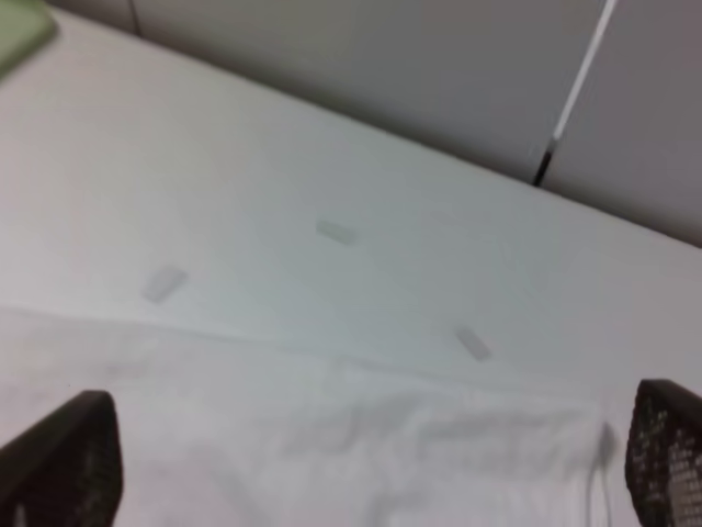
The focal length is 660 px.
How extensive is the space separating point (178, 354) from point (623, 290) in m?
0.300

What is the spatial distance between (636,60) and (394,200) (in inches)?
7.28

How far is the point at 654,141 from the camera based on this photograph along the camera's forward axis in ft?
1.506

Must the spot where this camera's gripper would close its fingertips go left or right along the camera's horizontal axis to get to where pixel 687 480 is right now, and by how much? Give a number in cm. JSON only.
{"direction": "right", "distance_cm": 4.7}

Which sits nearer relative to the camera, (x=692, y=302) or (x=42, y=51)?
(x=692, y=302)

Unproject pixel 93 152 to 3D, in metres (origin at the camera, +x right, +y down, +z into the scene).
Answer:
(-0.197, -0.090, 0.515)

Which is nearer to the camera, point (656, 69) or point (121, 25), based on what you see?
point (656, 69)

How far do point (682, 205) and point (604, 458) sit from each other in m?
0.209

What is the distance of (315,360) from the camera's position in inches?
16.00

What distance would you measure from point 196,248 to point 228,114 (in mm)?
150

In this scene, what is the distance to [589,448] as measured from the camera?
38.2 cm

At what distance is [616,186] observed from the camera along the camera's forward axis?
0.495 metres

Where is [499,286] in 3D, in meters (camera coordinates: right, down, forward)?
(0.103, 0.012, 0.453)

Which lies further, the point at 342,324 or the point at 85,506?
the point at 342,324

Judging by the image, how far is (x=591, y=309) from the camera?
1.461 feet

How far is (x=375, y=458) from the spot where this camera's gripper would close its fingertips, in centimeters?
26.2

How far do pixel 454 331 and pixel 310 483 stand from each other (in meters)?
0.135

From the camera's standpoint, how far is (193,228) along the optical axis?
0.470 meters

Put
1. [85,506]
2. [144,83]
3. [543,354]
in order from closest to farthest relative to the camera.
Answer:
[85,506] < [543,354] < [144,83]

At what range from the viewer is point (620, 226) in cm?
49.7

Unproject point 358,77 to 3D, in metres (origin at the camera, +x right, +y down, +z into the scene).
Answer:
(0.007, -0.153, 0.532)

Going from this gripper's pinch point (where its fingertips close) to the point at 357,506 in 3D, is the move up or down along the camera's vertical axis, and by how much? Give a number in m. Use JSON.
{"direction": "down", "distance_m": 0.096}

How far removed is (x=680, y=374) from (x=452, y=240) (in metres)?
0.169

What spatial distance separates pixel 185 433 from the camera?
1.219ft

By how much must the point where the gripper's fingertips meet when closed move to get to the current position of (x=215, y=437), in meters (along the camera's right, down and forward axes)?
(-0.079, 0.064, 0.252)

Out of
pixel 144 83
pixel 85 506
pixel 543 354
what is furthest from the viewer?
pixel 144 83

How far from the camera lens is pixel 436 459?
1.220ft
